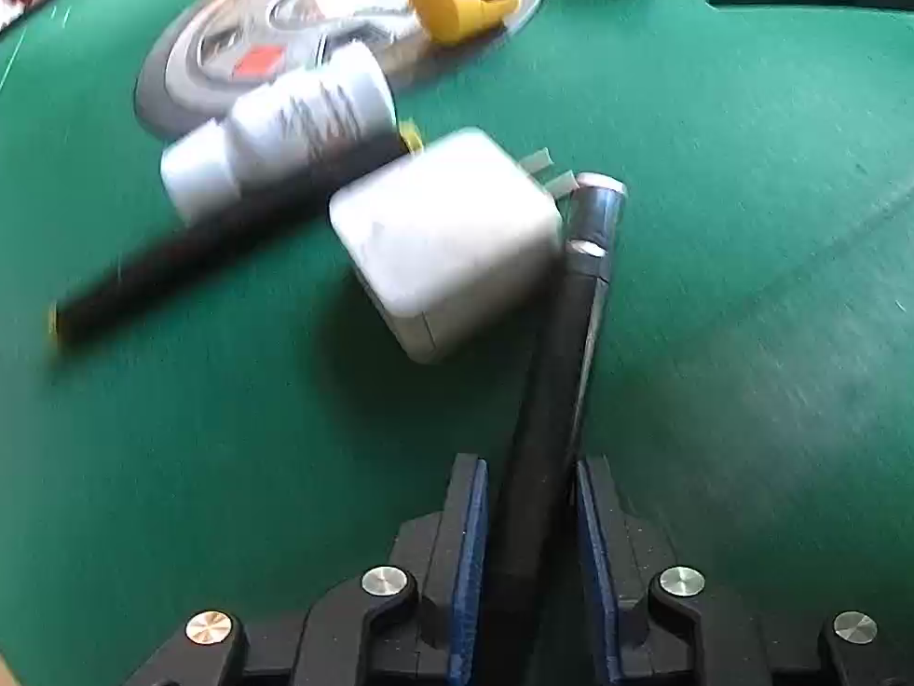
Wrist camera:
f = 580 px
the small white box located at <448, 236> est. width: 4.6 centimetres
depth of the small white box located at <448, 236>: 12.5 centimetres
